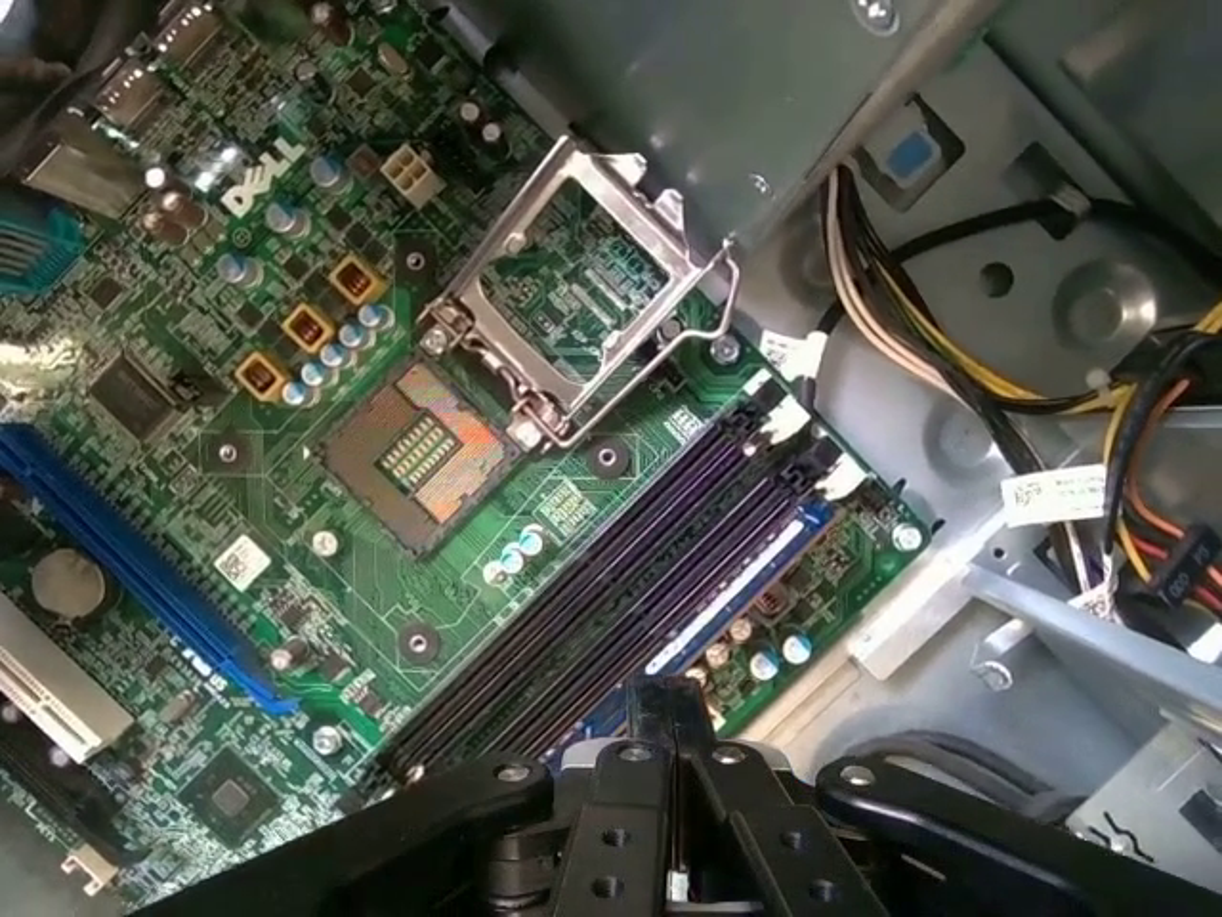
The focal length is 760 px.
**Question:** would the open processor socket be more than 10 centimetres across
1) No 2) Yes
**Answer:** 1) No

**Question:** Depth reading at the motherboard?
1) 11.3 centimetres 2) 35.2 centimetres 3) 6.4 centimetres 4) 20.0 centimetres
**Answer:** 4) 20.0 centimetres

